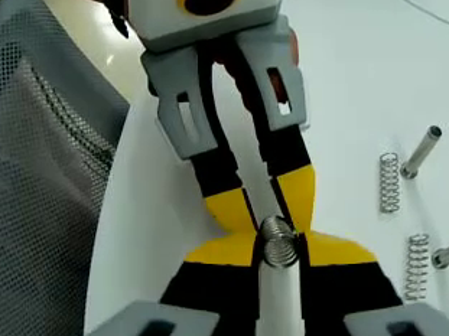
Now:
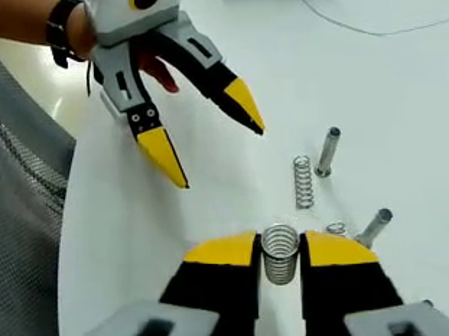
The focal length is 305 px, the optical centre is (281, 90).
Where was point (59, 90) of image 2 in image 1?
[113, 45]
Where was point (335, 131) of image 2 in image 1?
[436, 131]
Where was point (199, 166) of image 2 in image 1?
hidden
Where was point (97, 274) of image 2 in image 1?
[138, 264]
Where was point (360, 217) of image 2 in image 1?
[444, 228]
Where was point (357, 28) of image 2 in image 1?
[442, 17]
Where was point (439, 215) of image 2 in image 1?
out of view
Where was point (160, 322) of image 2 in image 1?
on the gripper
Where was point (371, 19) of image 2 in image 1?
out of view
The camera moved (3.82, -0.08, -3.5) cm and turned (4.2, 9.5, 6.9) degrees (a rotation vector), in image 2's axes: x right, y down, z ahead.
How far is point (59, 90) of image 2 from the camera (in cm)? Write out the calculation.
In image 1: (113, 45)
Lens distortion: too large to triangulate
Estimated depth: about 145.7 cm
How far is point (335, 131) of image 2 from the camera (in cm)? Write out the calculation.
In image 1: (436, 131)
Lens distortion: too large to triangulate
Estimated depth: about 25.5 cm
